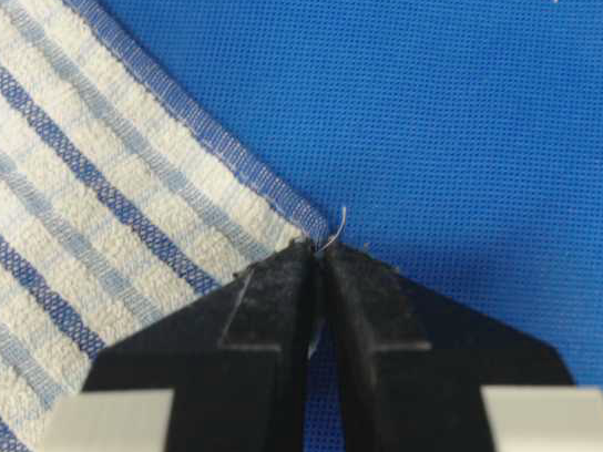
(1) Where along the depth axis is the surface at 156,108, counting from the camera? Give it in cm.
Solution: 15.5 cm
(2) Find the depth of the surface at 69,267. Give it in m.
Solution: 0.147 m
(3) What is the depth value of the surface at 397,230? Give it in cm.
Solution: 15.0 cm
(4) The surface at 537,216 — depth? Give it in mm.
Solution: 150 mm
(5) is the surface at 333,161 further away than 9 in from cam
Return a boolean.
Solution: false
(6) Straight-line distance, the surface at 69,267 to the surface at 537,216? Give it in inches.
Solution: 3.8 in
